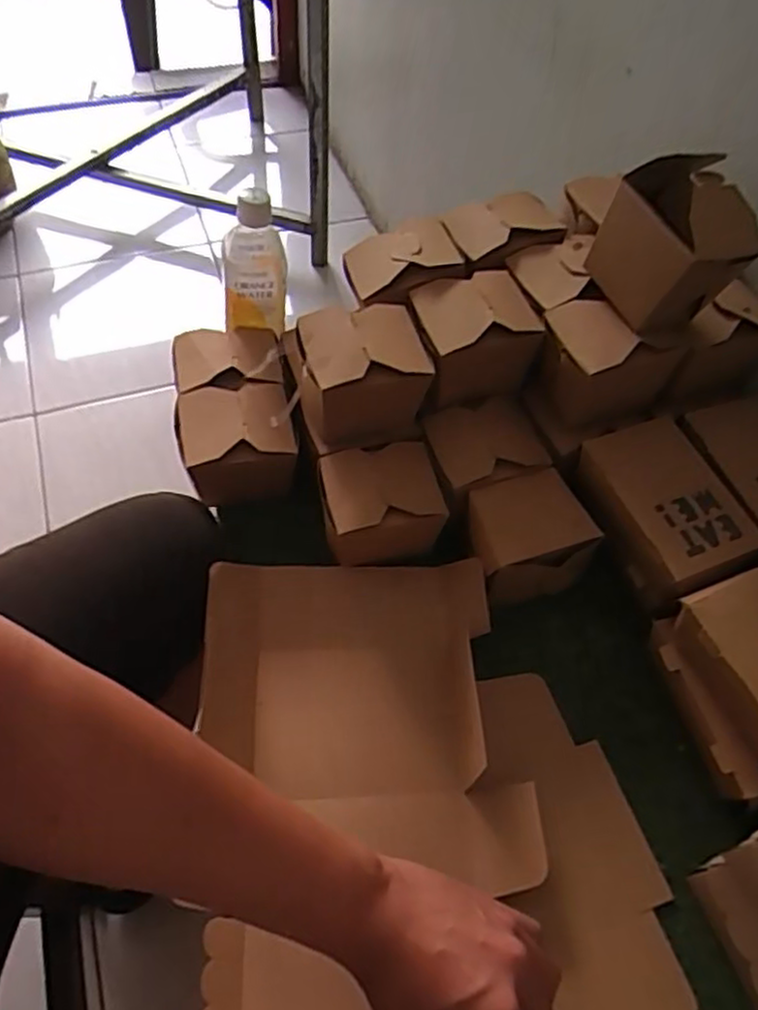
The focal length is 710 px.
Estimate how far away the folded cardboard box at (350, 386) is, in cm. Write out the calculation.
Edge pixels: (291, 371), (434, 371)
Physical span ~ 12.4 cm
Span in pixels = 434 - 291 = 143 px
Depth = focal length * physical span / span in pixels = 710 * 12.4 / 143 = 61.6 cm
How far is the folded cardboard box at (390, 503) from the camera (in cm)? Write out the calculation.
Edge pixels: (323, 513), (443, 494)
Physical span ~ 10.6 cm
Span in pixels = sqrt((443 - 323)**2 + (513 - 494)**2) = 121 px
Depth = focal length * physical span / span in pixels = 710 * 10.6 / 121 = 62.2 cm
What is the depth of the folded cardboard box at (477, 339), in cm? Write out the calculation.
Edge pixels: (427, 347), (541, 321)
Physical span ~ 10.4 cm
Span in pixels = sqrt((541 - 427)**2 + (347 - 321)**2) = 117 px
Depth = focal length * physical span / span in pixels = 710 * 10.4 / 117 = 63.1 cm
